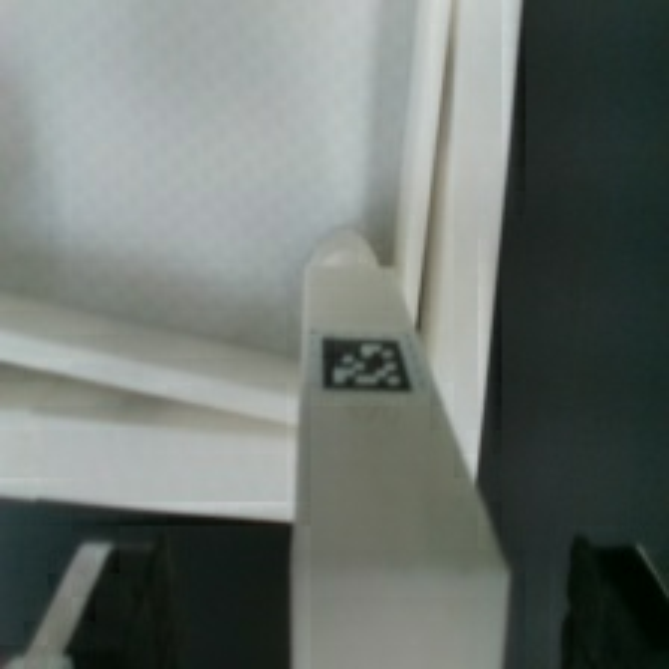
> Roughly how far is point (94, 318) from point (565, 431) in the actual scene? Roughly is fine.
21 cm
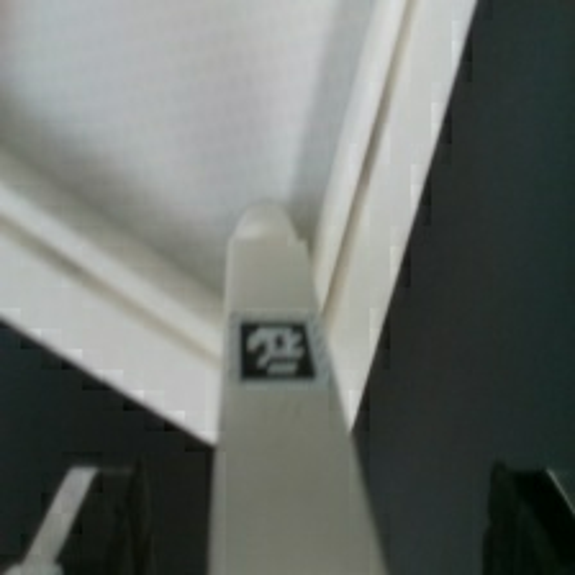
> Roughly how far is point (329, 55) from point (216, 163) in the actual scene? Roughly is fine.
6 cm
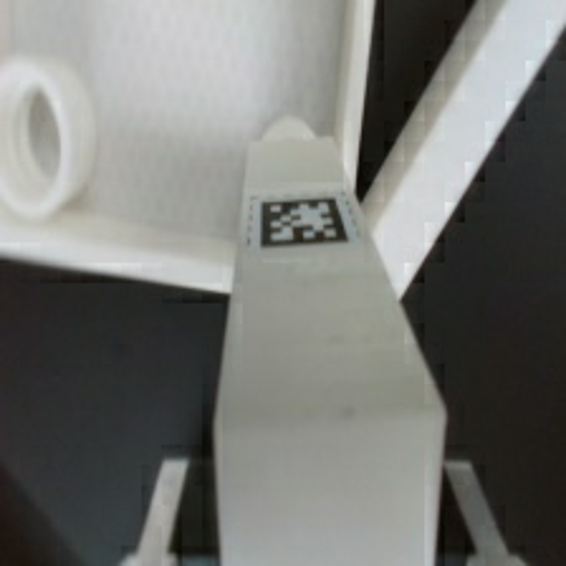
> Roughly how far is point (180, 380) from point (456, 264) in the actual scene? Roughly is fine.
14 cm
